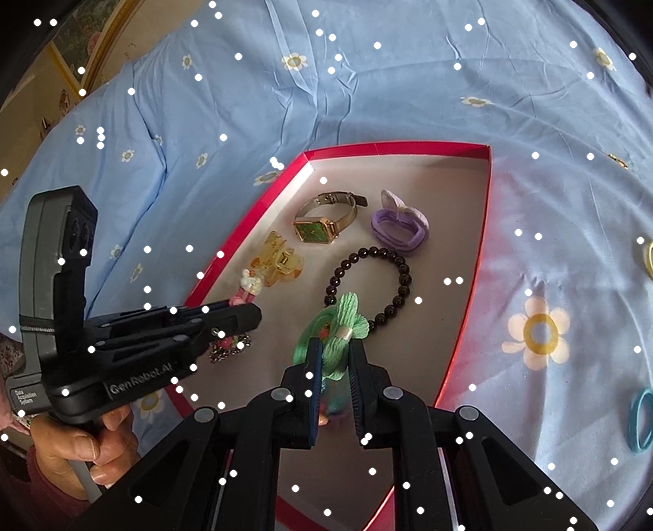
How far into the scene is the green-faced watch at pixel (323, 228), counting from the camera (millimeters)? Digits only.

195

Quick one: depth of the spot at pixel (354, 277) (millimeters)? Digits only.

176

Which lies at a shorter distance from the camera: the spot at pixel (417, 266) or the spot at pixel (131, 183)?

spot at pixel (417, 266)

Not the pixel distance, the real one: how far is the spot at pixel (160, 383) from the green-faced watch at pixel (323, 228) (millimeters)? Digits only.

156

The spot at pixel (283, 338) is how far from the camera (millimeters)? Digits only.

171

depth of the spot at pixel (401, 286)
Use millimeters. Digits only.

152

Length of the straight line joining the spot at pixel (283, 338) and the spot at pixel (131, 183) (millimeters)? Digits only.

760

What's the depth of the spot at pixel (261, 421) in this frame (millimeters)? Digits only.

61

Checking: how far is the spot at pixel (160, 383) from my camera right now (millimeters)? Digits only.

87

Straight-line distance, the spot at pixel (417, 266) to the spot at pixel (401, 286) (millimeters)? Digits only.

19

